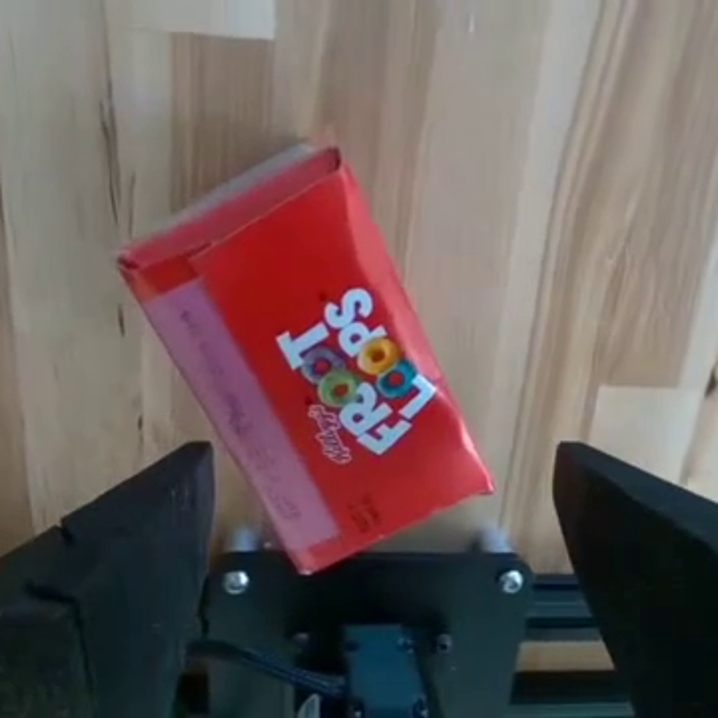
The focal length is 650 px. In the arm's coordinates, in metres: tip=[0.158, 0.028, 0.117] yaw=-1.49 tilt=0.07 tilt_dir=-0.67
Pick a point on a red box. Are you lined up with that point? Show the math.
Red box: at (306, 359)
Going straight down, the gripper lands at: (388, 448)
Gap right in the image ≈ -0.015 m
Gap up in the image ≈ 0.017 m
Image right, in the arm's axes = (cos(yaw), sin(yaw)) = (cos(-1.49), sin(-1.49)) = (0.081, -0.997)
Image up, in the arm's axes = (-sin(yaw), cos(yaw)) = (0.997, 0.081)
Move = gap right × image right + gap up × image up = -0.015 × (0.081, -0.997) + 0.017 × (0.997, 0.081) = (0.016, 0.016) m
Target = tip + move = (0.158, 0.028) + (0.016, 0.016) = (0.174, 0.044) m
Distance to move = √(0.016² + 0.016²) = 0.023 m
Lined up (within 0.02 m)? 0.023 ≥ 0.02, so no
